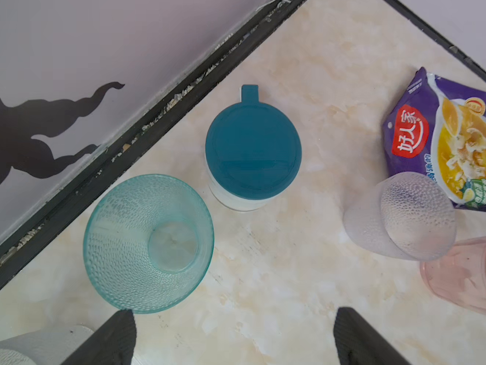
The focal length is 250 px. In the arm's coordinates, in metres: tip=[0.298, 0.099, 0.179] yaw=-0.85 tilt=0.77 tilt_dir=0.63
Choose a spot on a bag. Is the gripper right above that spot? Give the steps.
Bag: at (471, 146)
Going straight down, the gripper lands at: (216, 287)
Gap right in the picture ≈ 0.324 m
Gap up in the picture ≈ 0.154 m
Picture right, in the arm's axes = (cos(yaw), sin(yaw)) = (cos(-0.85), sin(-0.85)) = (0.660, -0.751)
Picture up, in the arm's axes = (-sin(yaw), cos(yaw)) = (0.751, 0.660)
Move = gap right × picture right + gap up × picture up = 0.324 × (0.660, -0.751) + 0.154 × (0.751, 0.660) = (0.329, -0.142) m
New position = tip + move = (0.298, 0.099) + (0.329, -0.142) = (0.627, -0.043) m
Distance to move = √(0.329² + (-0.142)²) = 0.358 m
Lined up (within 0.02 m)? 0.358 ≥ 0.02, so no
